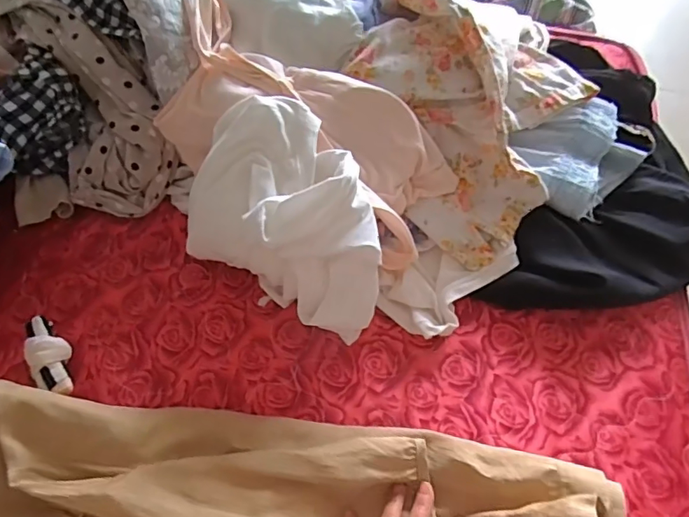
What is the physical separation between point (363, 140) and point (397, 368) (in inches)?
9.78

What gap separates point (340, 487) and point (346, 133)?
35.4 cm

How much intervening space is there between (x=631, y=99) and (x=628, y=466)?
438mm

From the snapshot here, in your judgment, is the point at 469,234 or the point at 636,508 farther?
the point at 469,234

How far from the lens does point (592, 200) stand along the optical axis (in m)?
0.594

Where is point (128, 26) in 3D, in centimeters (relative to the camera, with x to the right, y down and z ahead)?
(-26.8, -28.7, 59.6)

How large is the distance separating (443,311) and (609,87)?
1.220 feet

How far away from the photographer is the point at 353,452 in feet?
1.525

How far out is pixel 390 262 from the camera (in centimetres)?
56.0

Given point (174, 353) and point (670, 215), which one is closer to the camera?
point (174, 353)

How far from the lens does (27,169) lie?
23.44 inches

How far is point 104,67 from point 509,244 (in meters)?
0.529

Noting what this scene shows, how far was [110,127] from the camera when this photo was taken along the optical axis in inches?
23.61

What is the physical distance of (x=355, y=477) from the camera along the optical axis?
45.3 cm

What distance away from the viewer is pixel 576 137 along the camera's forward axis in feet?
2.058

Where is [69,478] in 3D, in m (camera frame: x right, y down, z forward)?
(-0.259, 0.207, 0.449)

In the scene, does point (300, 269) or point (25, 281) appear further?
point (25, 281)

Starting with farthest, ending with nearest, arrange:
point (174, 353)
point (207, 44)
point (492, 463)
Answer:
point (207, 44), point (174, 353), point (492, 463)

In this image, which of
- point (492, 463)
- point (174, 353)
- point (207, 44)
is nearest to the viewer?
point (492, 463)

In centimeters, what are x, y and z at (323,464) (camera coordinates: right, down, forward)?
(-2.0, 18.9, 45.8)

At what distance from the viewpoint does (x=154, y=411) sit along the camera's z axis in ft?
1.566

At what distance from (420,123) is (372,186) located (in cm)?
9.5

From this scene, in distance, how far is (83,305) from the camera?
55.8cm
